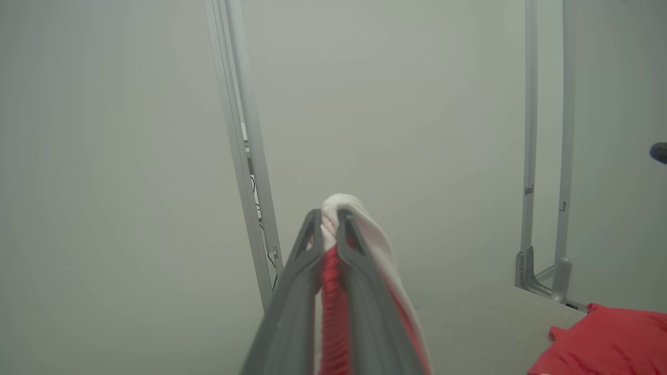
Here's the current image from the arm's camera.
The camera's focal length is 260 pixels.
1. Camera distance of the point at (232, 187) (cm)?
61.3 cm.
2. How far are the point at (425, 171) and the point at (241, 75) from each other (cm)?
59.7 cm.
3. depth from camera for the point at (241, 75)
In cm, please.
58.6 cm.
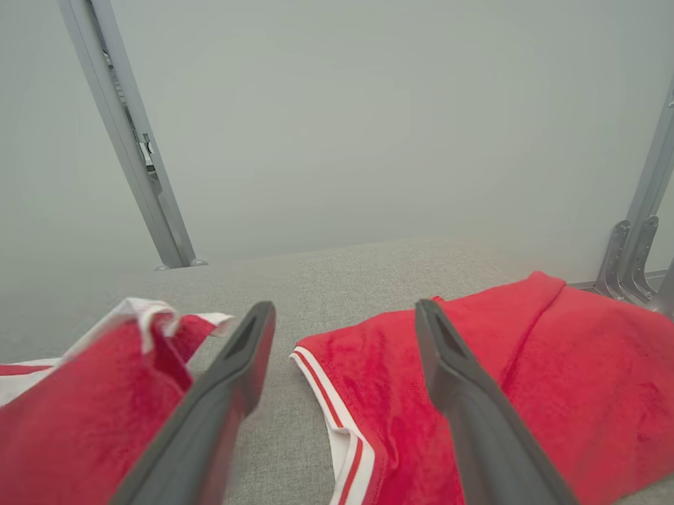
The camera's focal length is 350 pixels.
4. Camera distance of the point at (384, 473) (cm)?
16.6 cm.
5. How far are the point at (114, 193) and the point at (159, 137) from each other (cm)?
14.5 cm.
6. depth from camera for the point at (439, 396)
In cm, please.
8.0 cm.
